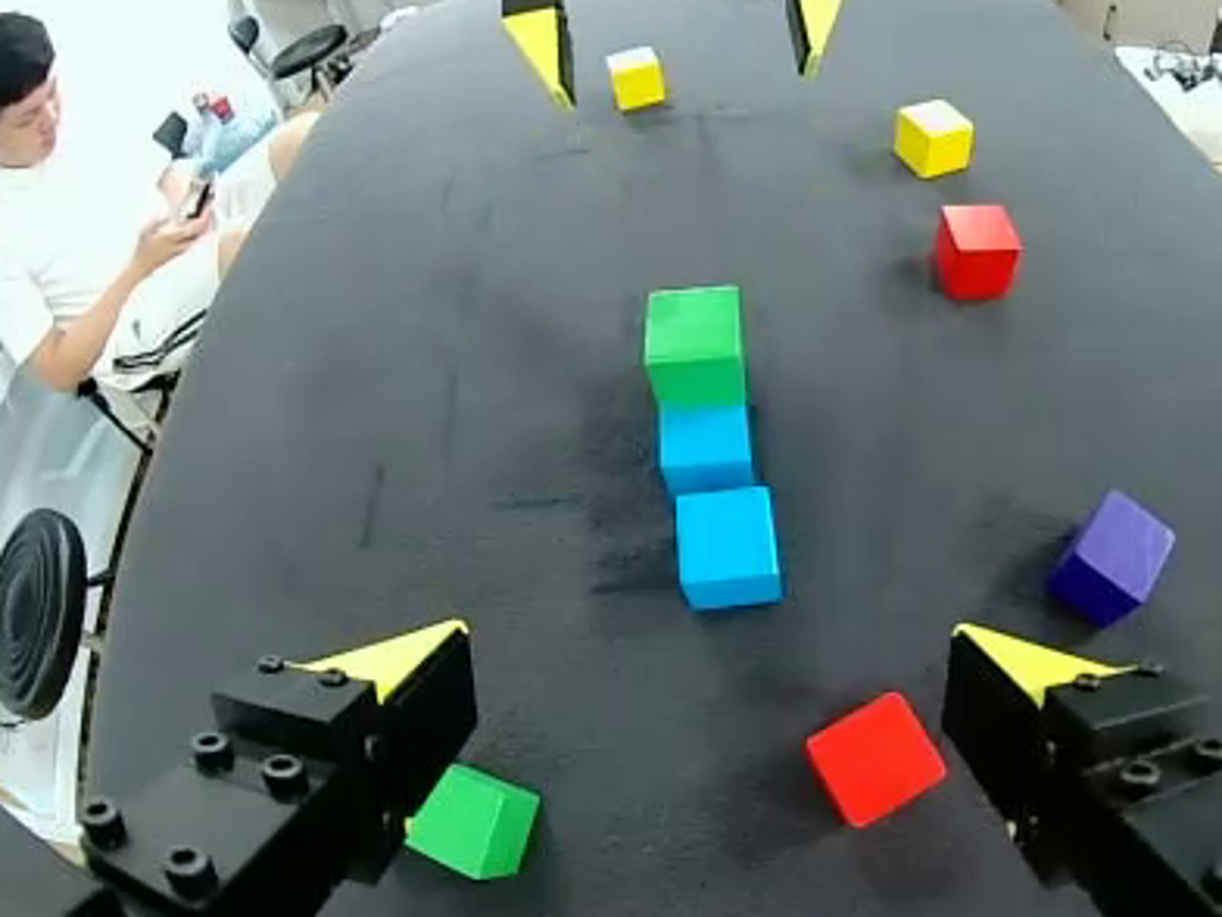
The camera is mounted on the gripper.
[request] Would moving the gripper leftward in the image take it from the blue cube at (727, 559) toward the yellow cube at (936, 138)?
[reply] no
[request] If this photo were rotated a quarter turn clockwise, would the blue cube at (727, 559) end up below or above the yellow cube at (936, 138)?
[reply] above
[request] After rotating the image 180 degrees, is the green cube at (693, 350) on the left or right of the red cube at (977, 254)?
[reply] right
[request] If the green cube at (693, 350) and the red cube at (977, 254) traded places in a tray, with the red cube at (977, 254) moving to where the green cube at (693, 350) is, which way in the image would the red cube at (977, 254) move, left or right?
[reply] left
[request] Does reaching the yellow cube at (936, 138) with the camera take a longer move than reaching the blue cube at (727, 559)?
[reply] yes
